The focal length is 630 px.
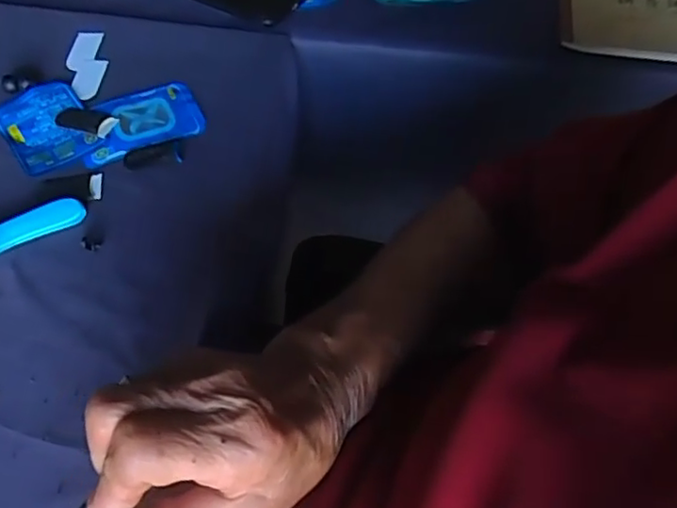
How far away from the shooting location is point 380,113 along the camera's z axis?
1.956 feet

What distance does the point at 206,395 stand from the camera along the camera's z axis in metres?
0.22

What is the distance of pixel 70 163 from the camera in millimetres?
441

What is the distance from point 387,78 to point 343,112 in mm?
54

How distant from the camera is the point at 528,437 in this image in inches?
8.23

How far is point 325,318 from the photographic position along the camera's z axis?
1.029ft

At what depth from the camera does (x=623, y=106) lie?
1.861 ft

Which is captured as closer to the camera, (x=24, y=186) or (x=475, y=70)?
(x=24, y=186)

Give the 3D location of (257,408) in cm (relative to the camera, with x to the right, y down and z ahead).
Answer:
(-2.9, 5.5, 22.3)

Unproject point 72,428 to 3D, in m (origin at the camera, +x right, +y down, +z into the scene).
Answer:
(-0.145, 0.095, 0.331)

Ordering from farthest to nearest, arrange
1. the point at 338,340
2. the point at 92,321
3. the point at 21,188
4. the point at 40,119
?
the point at 40,119 > the point at 21,188 > the point at 92,321 > the point at 338,340

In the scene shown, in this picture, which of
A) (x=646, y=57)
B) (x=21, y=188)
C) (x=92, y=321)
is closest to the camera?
(x=92, y=321)

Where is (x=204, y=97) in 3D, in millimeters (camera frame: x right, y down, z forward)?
(-108, -126, 495)

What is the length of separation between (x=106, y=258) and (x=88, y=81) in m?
0.19

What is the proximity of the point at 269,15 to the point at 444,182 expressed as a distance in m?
0.24

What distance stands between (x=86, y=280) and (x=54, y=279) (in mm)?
21

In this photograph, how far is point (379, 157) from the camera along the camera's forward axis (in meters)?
0.64

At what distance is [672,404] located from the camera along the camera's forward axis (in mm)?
193

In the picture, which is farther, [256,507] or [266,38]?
[266,38]

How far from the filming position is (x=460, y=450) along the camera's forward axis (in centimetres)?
22.0

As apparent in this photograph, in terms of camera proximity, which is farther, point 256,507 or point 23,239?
point 23,239

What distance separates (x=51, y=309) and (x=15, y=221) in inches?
2.82

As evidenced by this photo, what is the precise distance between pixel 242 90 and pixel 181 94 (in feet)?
0.17
